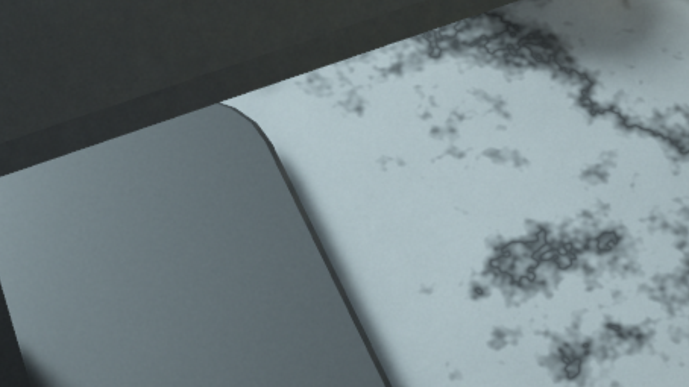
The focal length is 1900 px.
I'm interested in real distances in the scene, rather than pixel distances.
Measured point to point, the spot at (324,87) and the spot at (484,172) are 0.052 m apart.
The spot at (90,322) has a depth from the camera of 0.473 m.
Of the spot at (73,298) and the spot at (503,3), the camera is closer to the spot at (503,3).
The image puts the spot at (53,97) at a depth of 0.346 m.
